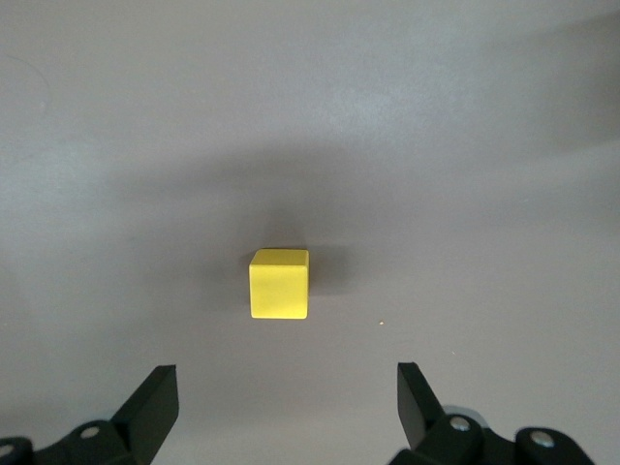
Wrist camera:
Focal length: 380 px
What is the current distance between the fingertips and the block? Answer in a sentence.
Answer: The distance separating the block from the fingertips is 15.7 cm.
